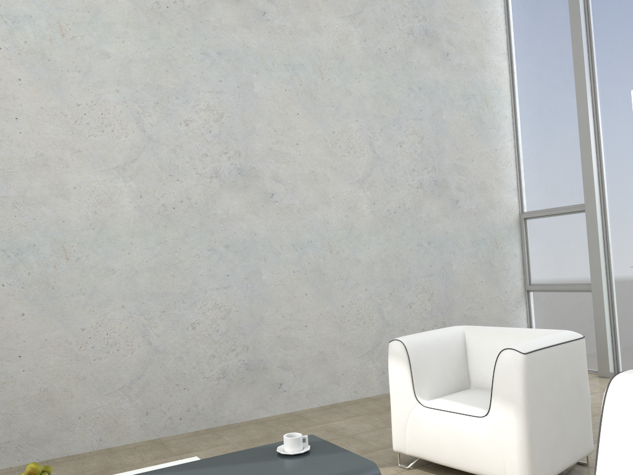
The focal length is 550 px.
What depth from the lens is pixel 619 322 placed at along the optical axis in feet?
16.5

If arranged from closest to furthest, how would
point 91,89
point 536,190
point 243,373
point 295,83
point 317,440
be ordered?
point 317,440
point 91,89
point 243,373
point 295,83
point 536,190

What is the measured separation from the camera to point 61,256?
3563mm

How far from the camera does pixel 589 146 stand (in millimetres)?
5141

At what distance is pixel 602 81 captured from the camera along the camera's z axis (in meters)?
5.15

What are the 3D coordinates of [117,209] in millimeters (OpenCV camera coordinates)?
(-1366, -193, 3767)

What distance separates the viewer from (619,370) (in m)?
5.03

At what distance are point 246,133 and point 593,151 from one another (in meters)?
3.26

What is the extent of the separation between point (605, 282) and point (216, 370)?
3606 millimetres

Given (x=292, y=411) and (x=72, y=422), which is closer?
(x=72, y=422)

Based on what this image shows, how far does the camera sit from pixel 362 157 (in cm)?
488

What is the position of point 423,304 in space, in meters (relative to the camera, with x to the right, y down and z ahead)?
(1.00, 0.63, 5.11)

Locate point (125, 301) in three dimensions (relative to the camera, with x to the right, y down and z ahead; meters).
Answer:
(-1.30, 0.44, 3.75)

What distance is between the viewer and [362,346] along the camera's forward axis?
4.72 m

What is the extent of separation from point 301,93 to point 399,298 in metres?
2.00

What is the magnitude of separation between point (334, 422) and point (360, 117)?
8.56ft

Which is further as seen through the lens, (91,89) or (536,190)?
(536,190)

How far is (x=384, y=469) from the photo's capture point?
2981 mm

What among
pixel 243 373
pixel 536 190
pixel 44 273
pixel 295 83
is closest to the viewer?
pixel 44 273

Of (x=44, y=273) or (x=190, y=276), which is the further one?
(x=190, y=276)

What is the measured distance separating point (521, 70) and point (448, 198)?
1.77 metres

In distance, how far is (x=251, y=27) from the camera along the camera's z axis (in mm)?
4413

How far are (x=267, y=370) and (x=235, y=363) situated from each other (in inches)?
10.7
